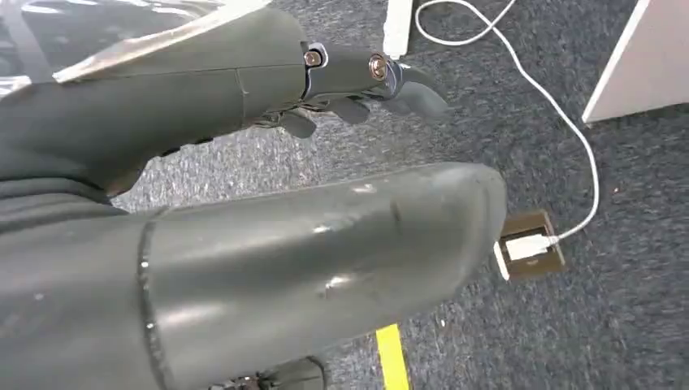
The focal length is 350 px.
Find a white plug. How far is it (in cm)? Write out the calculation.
Location: (398, 22)
Endpoints: (383, 27), (410, 30)
Span in pixels = √((410 - 383)² + (30 - 27)²) = 27 px
Actual span ≈ 6.4 cm
Distance from the camera = focal length × actual span / span in pixels = 350 × 6.4 / 27 = 83.0 cm
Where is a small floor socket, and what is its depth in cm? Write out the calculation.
Location: (527, 225)
Endpoints: (520, 215), (533, 276)
Span in pixels = √((533 - 520)² + (276 - 215)²) = 62 px
Actual span ≈ 12.2 cm
Distance from the camera = focal length × actual span / span in pixels = 350 × 12.2 / 62 = 68.9 cm
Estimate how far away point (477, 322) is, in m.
0.669
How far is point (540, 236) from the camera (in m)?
0.686
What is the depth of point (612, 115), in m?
0.710
